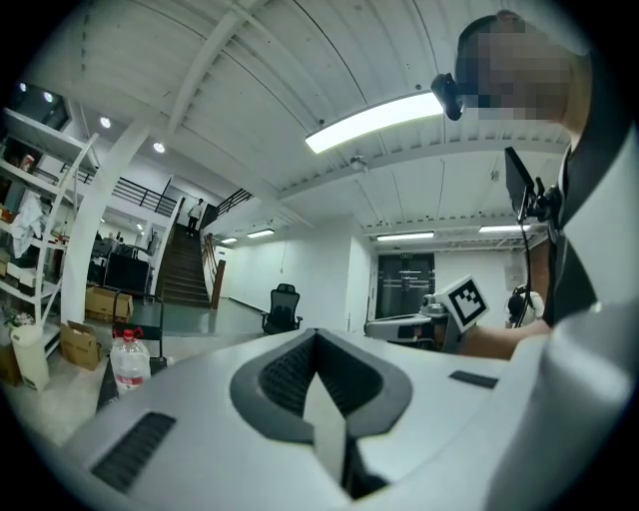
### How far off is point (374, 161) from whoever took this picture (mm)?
1712 millimetres

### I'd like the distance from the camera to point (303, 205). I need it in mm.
3103 millimetres

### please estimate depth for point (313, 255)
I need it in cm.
357.0 centimetres

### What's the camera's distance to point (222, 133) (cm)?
147.7 centimetres

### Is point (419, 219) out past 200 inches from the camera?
No

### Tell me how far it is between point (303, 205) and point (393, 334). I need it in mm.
3171 millimetres

